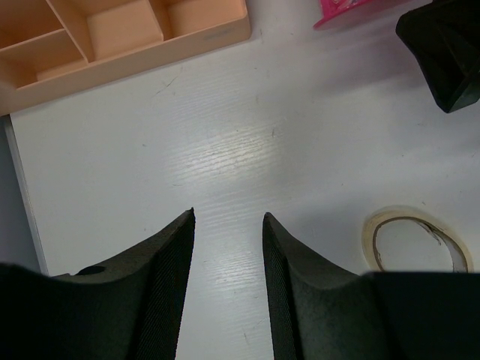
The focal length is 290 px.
What left-right shift would put the TCP in line with the tape roll at [437, 229]? Answer: right: 0.199 metres
Along the approach vector, what's the offset from the TCP to the tape roll at [437, 229]? Answer: 0.066 metres
